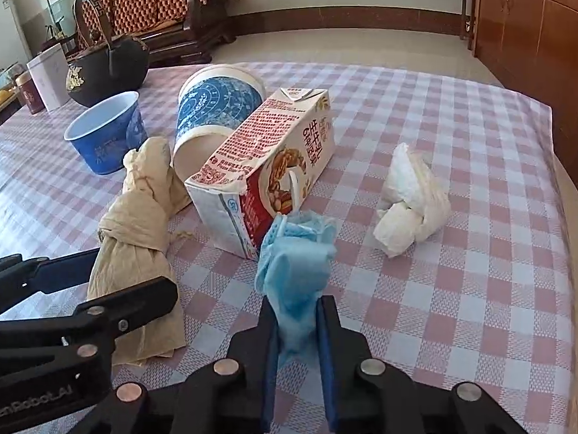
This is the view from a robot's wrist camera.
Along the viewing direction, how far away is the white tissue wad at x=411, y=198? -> I'd estimate 5.9 inches.
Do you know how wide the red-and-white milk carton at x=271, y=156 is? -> About 2.3 inches, judging by the image.
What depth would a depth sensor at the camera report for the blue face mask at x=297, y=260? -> Estimated at 4.3 inches.
